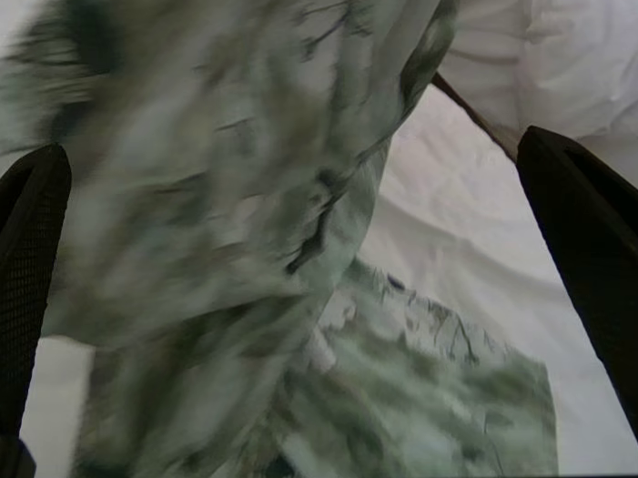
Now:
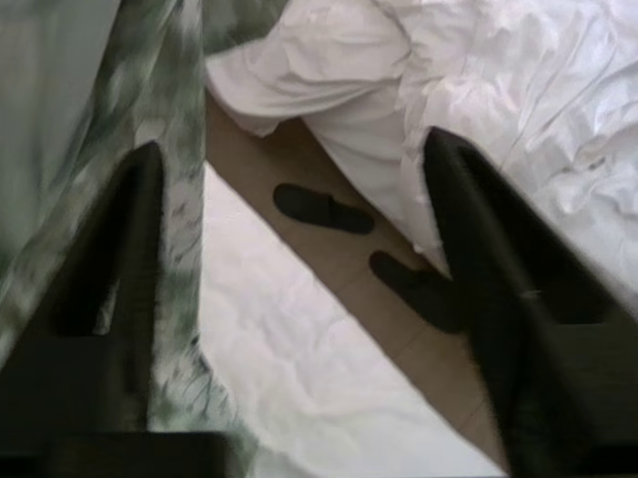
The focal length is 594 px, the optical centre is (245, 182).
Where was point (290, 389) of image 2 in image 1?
[460, 193]
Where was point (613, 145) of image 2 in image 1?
out of view
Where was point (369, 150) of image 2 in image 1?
[478, 50]
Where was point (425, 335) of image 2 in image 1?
hidden
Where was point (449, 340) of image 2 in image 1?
hidden
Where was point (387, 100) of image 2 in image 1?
out of view
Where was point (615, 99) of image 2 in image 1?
out of view
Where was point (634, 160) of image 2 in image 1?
out of view
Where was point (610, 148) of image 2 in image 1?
out of view
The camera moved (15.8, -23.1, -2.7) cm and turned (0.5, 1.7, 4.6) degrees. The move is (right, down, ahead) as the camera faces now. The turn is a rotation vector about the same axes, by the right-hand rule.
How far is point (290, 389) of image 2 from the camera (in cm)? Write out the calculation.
Match in image 1: (460, 193)
Lens distortion: small
Corrected for the turn = (460, 193) rotated by (-0.5, -1.7, -4.6) degrees = (441, 182)
Parallax in y = 182 - 389 = -207 px
Pixels from centre = 182 - 182 = 0 px
Depth = (focal length * move down - pixels from centre * move ahead) / parallax = (594 * (-23.1) - 0 * (-2.7)) / (-207) = (-13721.4 - 0) / (-207) = -13721.4 / (-207) = 66.3 cm
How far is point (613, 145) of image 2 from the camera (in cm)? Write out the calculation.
Match in image 1: out of view, so can't triangulate
Depth by eye: about 104.1 cm
